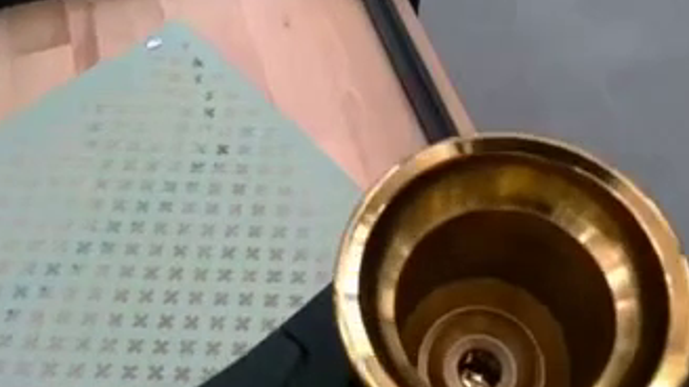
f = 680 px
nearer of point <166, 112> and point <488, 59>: point <166, 112>
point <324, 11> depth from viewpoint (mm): 581
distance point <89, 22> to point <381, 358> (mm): 588
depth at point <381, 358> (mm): 68
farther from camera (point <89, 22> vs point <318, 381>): point <89, 22>
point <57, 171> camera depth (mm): 354
